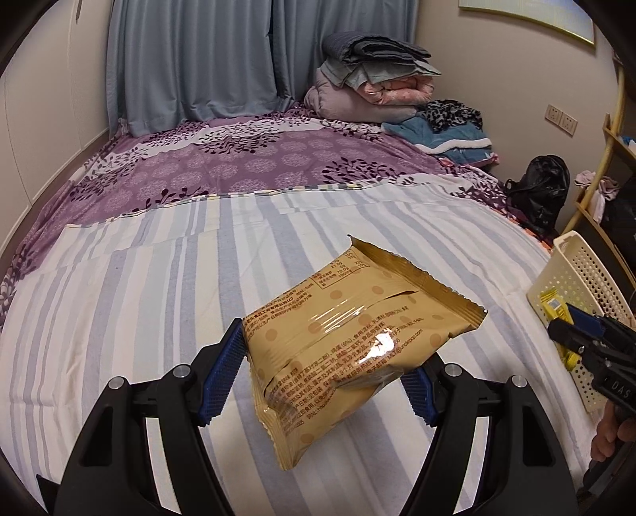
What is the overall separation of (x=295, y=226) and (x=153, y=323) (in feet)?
0.806

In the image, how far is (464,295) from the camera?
279 mm

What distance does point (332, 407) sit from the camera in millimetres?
75

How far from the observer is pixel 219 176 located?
1.989 feet

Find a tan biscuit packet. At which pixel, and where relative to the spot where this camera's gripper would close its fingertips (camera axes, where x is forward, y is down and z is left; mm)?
(350,337), offset (-47, -7, -13)

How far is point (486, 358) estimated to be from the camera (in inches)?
8.36

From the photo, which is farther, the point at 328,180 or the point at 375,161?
the point at 375,161

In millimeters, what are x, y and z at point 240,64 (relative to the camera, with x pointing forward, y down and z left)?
(921, -1014, 389)

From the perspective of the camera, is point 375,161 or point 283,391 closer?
point 283,391

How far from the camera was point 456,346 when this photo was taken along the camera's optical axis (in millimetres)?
225

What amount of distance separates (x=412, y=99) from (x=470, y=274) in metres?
1.164

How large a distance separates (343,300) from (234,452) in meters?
0.168

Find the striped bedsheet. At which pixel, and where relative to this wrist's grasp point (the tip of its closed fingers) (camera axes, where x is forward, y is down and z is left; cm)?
(139, 302), offset (11.4, 1.7, 21.8)

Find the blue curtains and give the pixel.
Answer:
(191, 60)

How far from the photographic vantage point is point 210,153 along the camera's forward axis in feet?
2.413

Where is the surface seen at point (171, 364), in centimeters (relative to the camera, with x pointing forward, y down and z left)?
(19.5, 10.3, 14.2)

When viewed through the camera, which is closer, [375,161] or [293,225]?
[293,225]

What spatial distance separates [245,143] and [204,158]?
18.2 cm

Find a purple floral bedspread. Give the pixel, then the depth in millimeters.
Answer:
(258,159), 715 millimeters

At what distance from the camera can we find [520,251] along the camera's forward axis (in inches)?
14.14

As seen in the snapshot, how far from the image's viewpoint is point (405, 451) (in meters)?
0.151
